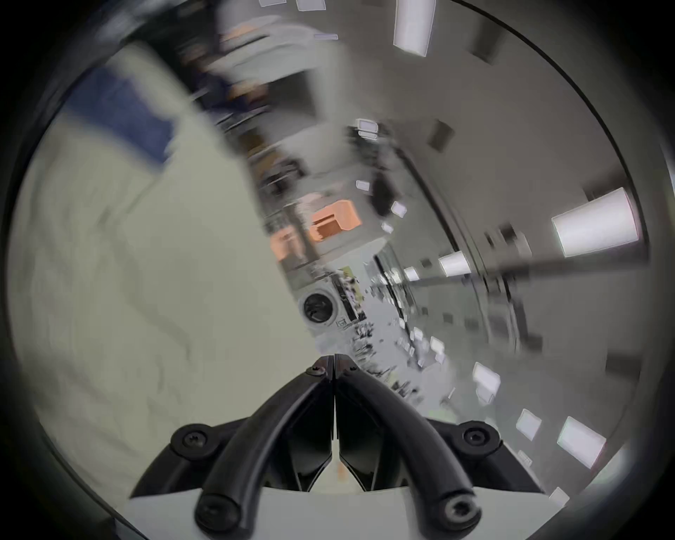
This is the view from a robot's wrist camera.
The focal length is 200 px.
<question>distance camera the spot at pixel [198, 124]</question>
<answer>approximately 0.62 m</answer>
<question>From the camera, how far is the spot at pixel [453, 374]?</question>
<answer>approximately 6.06 m</answer>
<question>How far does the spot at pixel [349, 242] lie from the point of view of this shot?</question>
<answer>approximately 7.33 m</answer>
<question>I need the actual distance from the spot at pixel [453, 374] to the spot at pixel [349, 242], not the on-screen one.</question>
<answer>approximately 6.45 m</answer>
